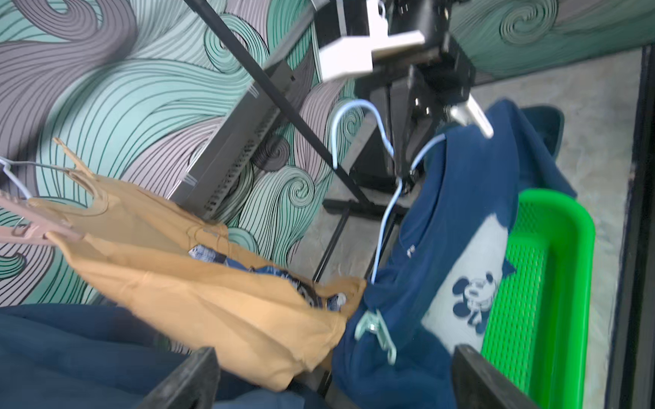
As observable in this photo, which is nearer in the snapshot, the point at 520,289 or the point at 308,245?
the point at 520,289

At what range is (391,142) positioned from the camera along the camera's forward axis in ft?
0.791

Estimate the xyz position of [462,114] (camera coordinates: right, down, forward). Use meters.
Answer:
(0.145, -0.090, 0.272)

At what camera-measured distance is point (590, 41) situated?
1.935 feet

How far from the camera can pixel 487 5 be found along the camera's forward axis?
0.632 meters

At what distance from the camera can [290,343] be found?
256 mm

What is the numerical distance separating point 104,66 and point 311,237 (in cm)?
60.8

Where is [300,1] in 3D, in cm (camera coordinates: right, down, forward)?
(-7.9, -57.2, 78.0)

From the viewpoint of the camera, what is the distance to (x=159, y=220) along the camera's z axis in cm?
40.0

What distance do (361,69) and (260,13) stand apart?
69.5 centimetres

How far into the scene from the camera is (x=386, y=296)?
0.871 ft

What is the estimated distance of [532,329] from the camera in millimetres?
378

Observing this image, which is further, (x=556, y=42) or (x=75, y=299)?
(x=556, y=42)

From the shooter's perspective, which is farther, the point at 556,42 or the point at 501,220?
the point at 556,42

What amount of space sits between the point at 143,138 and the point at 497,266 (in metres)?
0.724

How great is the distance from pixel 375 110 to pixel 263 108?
1.345 ft

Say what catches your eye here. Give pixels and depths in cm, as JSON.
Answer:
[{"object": "pale teal clothespin", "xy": [383, 338], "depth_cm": 26.0}]

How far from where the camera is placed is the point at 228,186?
546 millimetres
